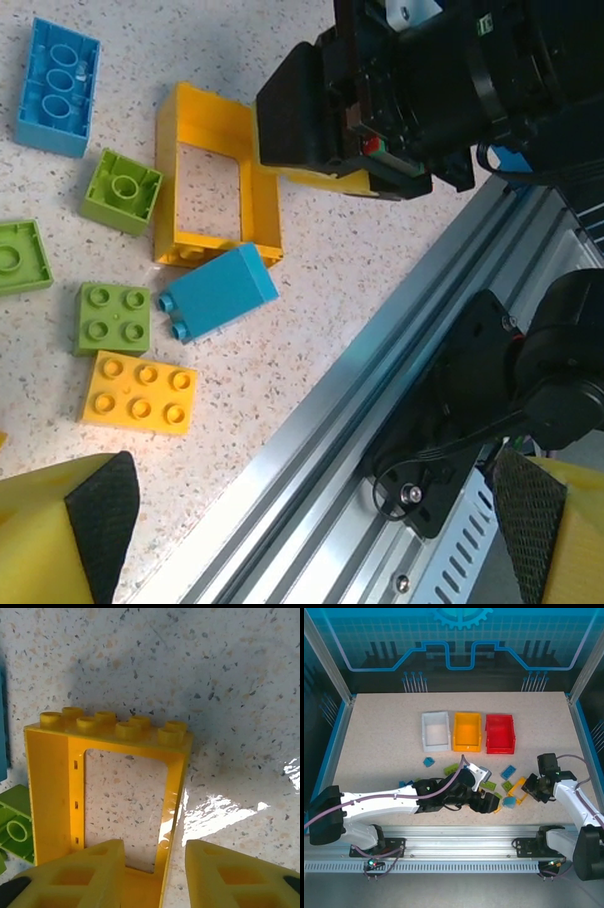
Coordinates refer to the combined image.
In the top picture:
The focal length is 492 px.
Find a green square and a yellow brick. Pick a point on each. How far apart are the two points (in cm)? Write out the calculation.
Green square: pixel (115, 316), depth ~ 23.0 cm
Yellow brick: pixel (140, 391), depth ~ 22.6 cm
Difference across the image ~ 3.7 cm
Depth difference = 23.0 - 22.6 = 0.4 cm
Distance = sqrt(difference across the image**2 + depth difference**2) = sqrt(3.7**2 + 0.4**2) = 3.7 cm
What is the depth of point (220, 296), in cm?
24.8
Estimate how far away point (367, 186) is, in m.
0.259
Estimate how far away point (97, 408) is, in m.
0.211
